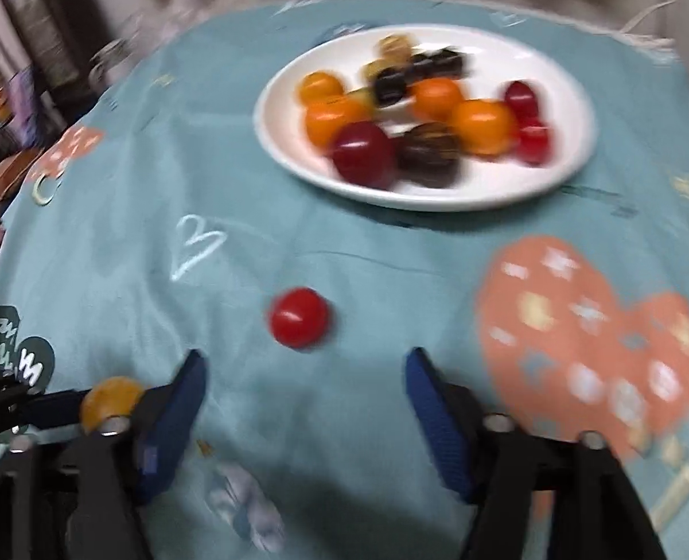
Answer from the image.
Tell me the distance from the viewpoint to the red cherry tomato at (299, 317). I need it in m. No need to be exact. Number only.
0.16

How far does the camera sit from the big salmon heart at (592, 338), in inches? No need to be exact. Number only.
6

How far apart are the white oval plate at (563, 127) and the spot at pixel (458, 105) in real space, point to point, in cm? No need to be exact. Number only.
8

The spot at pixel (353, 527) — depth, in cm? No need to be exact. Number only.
13

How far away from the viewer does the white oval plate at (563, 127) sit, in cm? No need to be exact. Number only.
20

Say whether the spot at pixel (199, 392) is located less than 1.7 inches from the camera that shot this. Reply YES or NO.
NO

